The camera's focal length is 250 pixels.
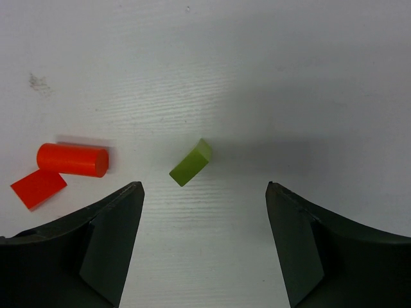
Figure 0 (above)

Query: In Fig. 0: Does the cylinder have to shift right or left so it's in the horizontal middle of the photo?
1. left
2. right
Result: 2
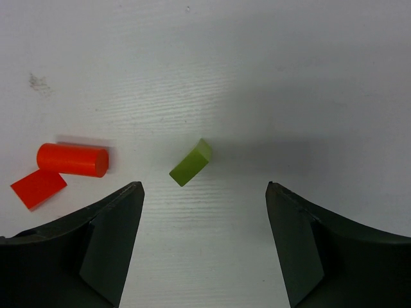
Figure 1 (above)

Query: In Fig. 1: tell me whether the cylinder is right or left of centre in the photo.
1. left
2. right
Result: 1
